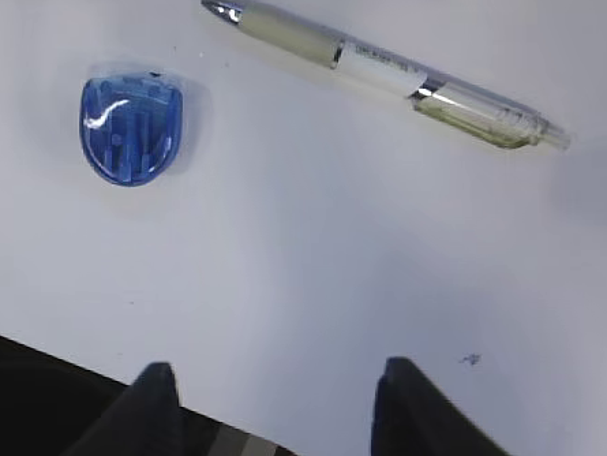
Compute the depth of the surface at (x=74, y=221) in camera coordinates.

278 millimetres

What's the distance to the surface at (x=397, y=78) from the camera position?

256 millimetres

What's the as-the-crow-flies distance from the surface at (x=415, y=23) to the surface at (x=397, y=78)?

23 millimetres

Please report the distance between the lens and the surface at (x=415, y=23).

260 millimetres

What's the camera's distance to the surface at (x=109, y=227)?

278 millimetres

camera to the surface at (x=176, y=85) distance pls

266 millimetres

Length of the straight line joining the surface at (x=109, y=227) and the surface at (x=176, y=85)?

65 millimetres

